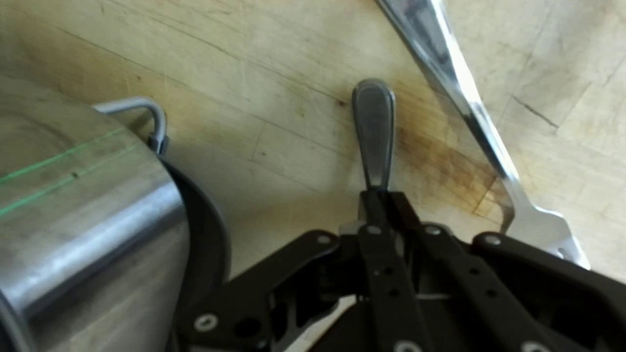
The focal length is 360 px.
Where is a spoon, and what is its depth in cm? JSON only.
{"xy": [376, 132], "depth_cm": 16.3}
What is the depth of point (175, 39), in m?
0.17
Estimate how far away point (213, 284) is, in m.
0.15
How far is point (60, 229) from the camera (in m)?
0.09
